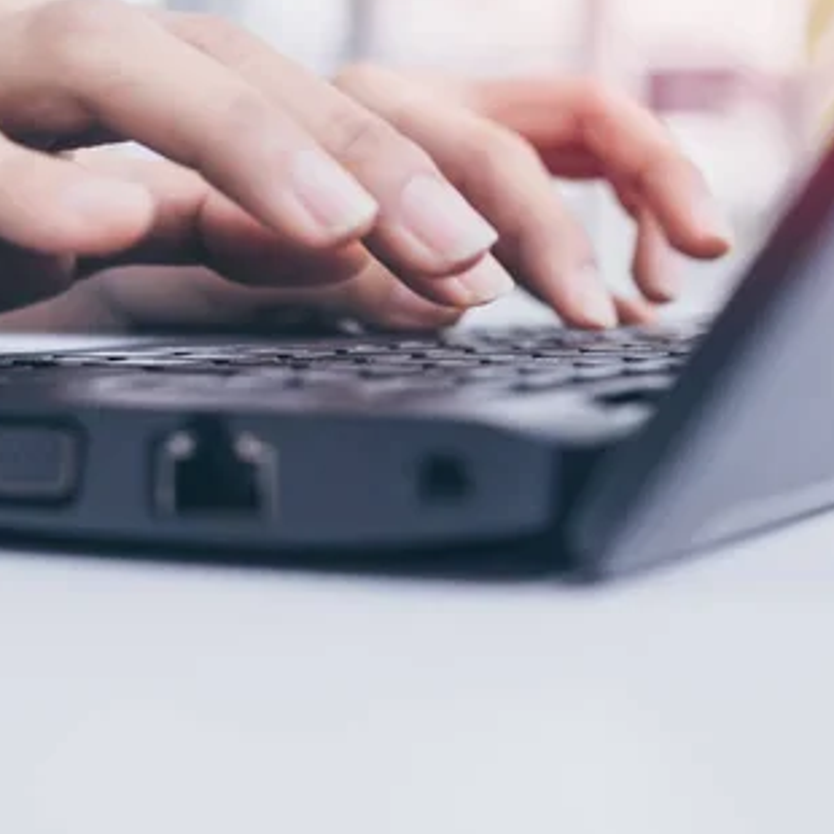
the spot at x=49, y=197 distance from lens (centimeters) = 38.1
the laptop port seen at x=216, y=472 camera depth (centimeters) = 31.9
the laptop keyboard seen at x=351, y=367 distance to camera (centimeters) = 38.6
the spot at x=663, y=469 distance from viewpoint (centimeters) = 29.8
